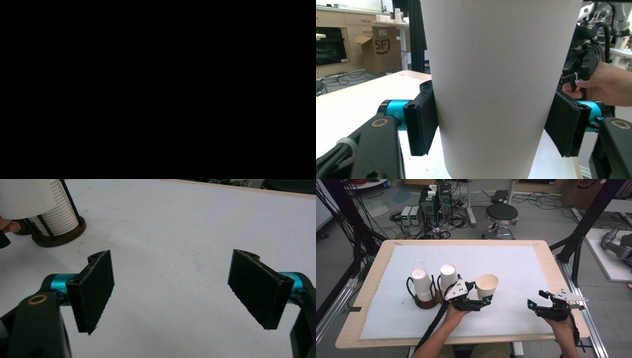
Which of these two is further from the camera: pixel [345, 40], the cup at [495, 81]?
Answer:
Probably pixel [345, 40].
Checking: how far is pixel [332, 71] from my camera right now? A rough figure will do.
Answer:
Approximately 2.1 m.
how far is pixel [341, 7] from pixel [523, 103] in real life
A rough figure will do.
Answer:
Close to 3.0 m.
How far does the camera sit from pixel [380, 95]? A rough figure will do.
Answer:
Somewhere near 0.4 m.
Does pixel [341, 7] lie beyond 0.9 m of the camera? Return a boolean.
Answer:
true
